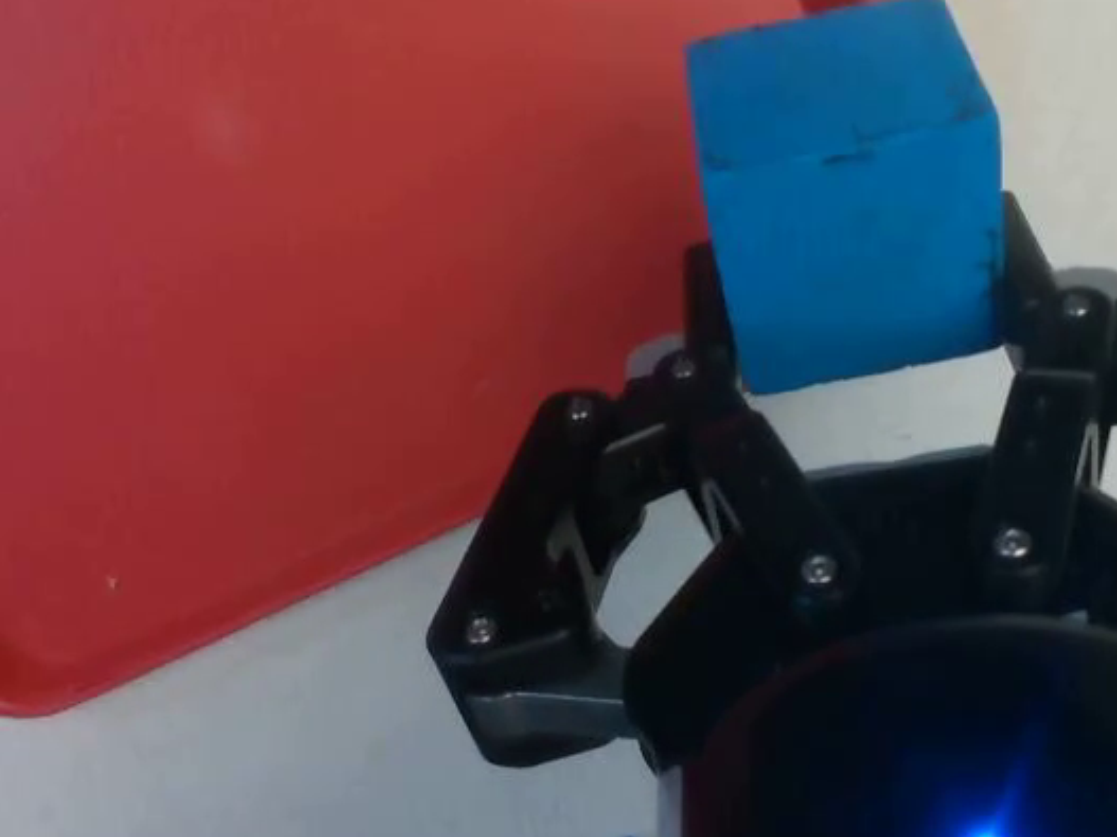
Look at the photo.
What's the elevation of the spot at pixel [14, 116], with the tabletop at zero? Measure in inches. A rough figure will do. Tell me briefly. The spot at pixel [14, 116] is 0 in above the tabletop.
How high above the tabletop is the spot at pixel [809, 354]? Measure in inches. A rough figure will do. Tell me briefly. The spot at pixel [809, 354] is 7 in above the tabletop.
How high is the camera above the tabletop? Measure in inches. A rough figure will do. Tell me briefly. The lens's height over the tabletop is 15 in.
